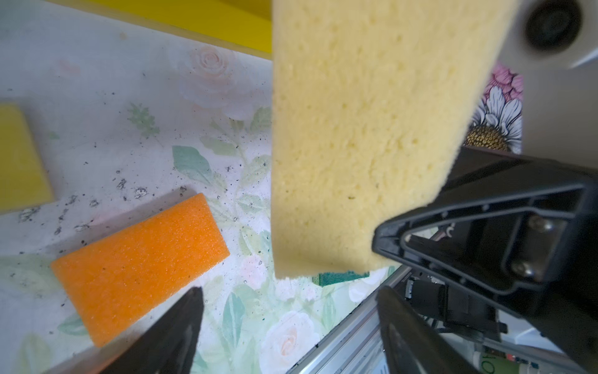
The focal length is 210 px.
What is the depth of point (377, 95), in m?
0.07
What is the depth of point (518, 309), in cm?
9.7
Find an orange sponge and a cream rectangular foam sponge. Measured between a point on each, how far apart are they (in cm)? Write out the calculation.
Orange sponge: pixel (129, 270), depth: about 17.6 cm
Cream rectangular foam sponge: pixel (383, 66), depth: about 6.2 cm
Offset in the image plane: about 19.2 cm
Depth offset = 17.6 - 6.2 = 11.4 cm
Distance = sqrt(offset in the image plane^2 + depth offset^2) = sqrt(19.2^2 + 11.4^2) = 22.3 cm
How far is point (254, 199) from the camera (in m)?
0.27
